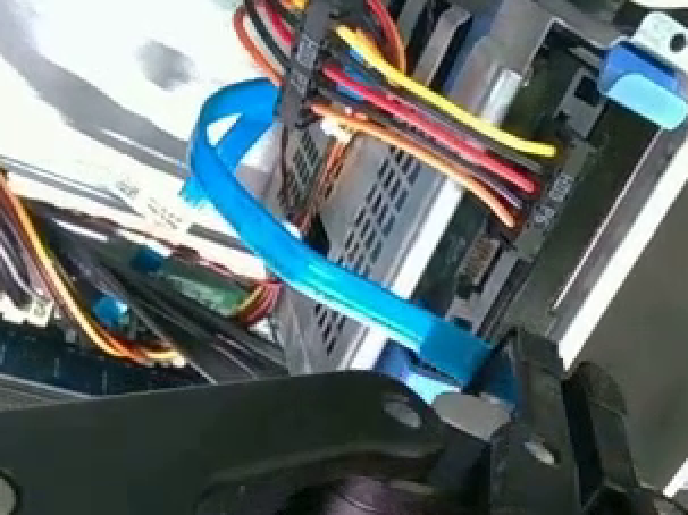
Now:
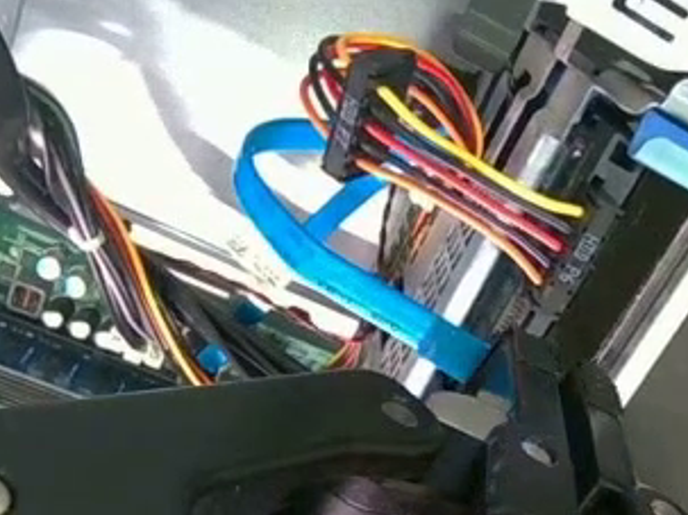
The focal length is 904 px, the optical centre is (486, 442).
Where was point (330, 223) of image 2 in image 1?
[234, 159]
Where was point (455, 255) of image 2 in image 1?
[396, 193]
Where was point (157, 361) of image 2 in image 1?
[43, 319]
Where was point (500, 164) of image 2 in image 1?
[433, 94]
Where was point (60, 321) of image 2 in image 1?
out of view
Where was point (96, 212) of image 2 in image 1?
out of view
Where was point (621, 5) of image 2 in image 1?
out of view
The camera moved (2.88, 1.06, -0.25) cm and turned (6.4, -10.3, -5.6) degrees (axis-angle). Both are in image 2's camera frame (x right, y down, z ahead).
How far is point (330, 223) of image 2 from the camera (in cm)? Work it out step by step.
In image 1: (234, 159)
Lens distortion: small
Corrected for the turn = (234, 159) rotated by (-6.4, 10.3, 5.6) degrees = (429, 259)
Disparity in x = 429 − 330 = 99 px
Pixels from centre = 429 − 486 = -57 px
Depth = (focal length × move right − pixels from centre × move ahead) / disparity = (904 × 2.88 − (-57) × (-0.25)) / 99 = (2603.52 − 14.25) / 99 = 2589.27 / 99 = 26.2 cm
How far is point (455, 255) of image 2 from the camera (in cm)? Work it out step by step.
In image 1: (396, 193)
Lens distortion: small
Corrected for the turn = (396, 193) rotated by (-6.4, 10.3, 5.6) degrees = (578, 299)
Disparity in x = 578 − 455 = 123 px
Pixels from centre = 578 − 486 = 92 px
Depth = (focal length × move right − pixels from centre × move ahead) / disparity = (904 × 2.88 − 92 × (-0.25)) / 123 = (2603.52 − (-23)) / 123 = 2626.52 / 123 = 21.4 cm
